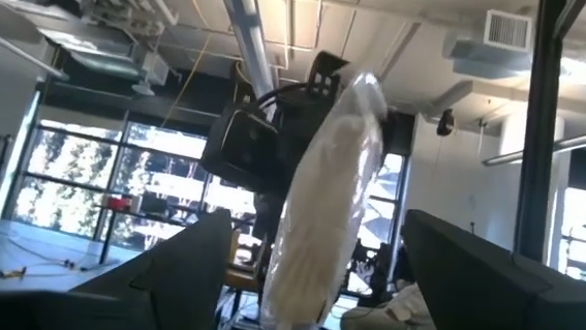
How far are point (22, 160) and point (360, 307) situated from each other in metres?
5.045

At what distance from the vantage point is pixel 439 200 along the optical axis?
14.413 feet

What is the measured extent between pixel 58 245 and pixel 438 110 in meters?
5.255

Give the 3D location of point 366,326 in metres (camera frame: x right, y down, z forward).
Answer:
(0.448, 0.985, 2.029)

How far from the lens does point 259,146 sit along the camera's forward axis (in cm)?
24.9

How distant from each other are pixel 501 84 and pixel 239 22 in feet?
9.690

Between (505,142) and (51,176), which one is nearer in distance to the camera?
(505,142)

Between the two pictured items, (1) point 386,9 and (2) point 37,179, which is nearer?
(1) point 386,9

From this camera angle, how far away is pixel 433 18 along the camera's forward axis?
9.374 ft

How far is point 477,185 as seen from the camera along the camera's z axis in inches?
171.25

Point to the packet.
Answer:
[327,215]

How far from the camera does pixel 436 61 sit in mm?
3516

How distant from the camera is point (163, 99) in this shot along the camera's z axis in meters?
4.788

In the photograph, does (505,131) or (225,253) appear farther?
(505,131)

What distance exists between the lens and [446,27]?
2813 millimetres

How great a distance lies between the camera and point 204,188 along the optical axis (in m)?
4.542

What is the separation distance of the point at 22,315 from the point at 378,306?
7.277 feet

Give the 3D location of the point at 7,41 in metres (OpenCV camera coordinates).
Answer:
(-3.501, -1.510, 4.080)
